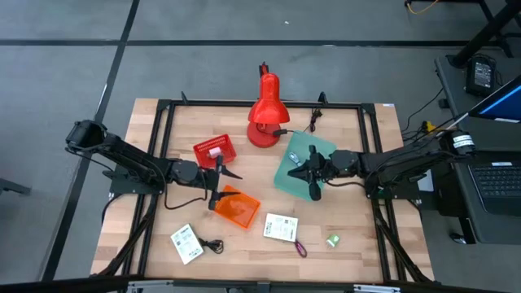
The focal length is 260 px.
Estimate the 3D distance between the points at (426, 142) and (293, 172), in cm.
39.6
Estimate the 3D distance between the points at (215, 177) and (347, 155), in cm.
39.8
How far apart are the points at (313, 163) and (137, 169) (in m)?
0.593
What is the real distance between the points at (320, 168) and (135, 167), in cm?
61.4
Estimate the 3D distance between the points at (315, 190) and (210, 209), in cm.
33.6
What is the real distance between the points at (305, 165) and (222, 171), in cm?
27.7
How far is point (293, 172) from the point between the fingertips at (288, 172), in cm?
2.1
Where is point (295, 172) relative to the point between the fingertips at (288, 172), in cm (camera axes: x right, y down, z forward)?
2.3, -0.2, -1.9
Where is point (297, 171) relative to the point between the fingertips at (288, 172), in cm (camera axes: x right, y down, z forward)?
3.0, -0.6, -0.8
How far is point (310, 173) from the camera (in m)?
0.856
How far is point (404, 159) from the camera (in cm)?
73.8
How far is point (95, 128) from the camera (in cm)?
73.3
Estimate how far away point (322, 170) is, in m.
0.780
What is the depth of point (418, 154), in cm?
71.2
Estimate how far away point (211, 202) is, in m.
0.829
